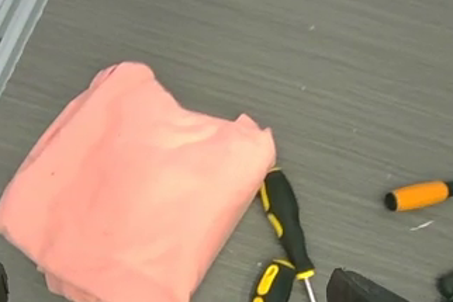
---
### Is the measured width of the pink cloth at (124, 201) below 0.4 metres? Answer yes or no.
Yes

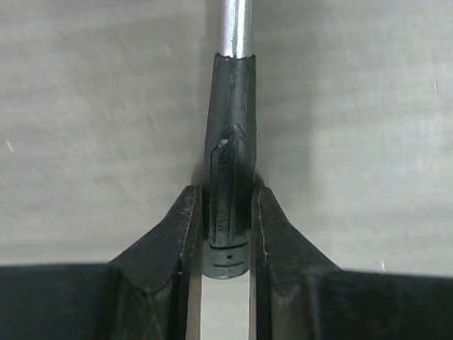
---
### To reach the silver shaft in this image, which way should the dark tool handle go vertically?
up

